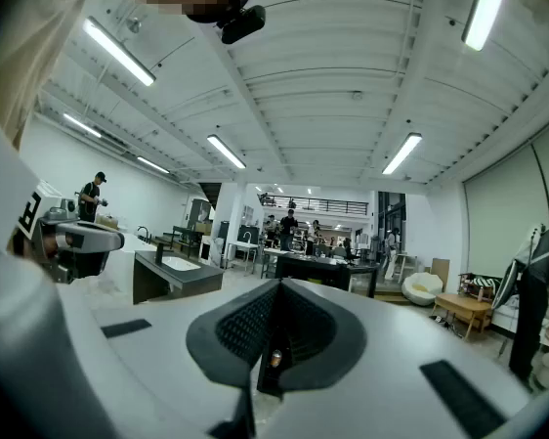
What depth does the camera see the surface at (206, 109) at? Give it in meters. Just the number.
1.969

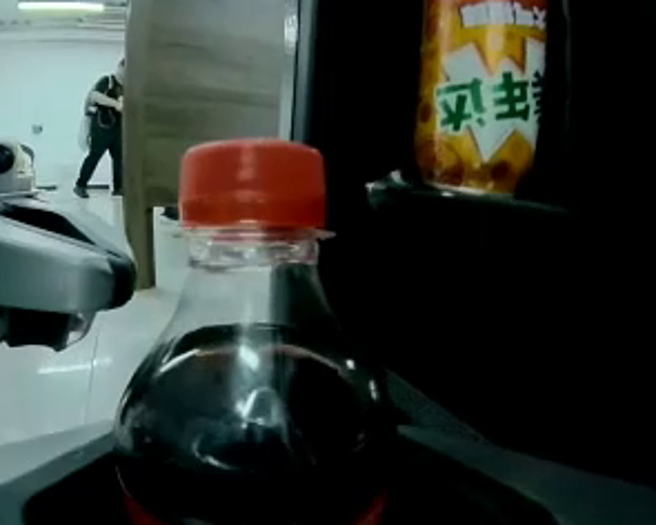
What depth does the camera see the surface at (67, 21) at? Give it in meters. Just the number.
3.464

